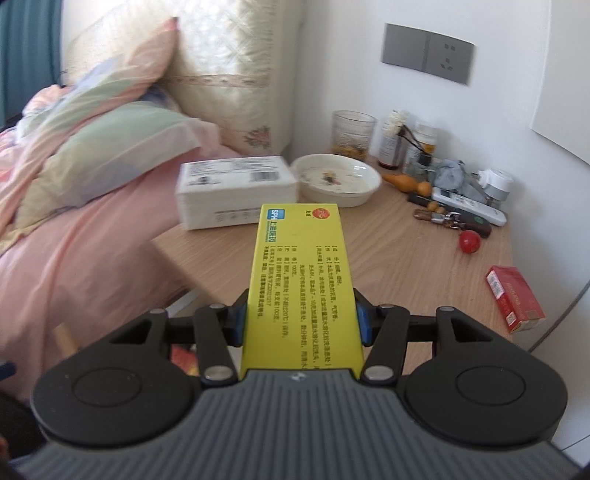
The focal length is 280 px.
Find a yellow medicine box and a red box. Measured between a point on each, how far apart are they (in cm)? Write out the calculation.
Yellow medicine box: at (302, 324), depth ≈ 10.4 cm
Red box: at (521, 310), depth ≈ 20.7 cm
Offset across the image ≈ 23.7 cm
Depth offset = 20.7 − 10.4 = 10.3 cm
Straight-line distance = √(offset across the image² + depth offset²) = √(23.7² + 10.3²) = 25.8 cm
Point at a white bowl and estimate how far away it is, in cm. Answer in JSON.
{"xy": [320, 172], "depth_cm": 43.4}
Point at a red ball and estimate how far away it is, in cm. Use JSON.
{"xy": [470, 242], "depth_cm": 30.2}
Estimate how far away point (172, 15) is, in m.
0.488
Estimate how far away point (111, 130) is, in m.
0.353
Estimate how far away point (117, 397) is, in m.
0.043
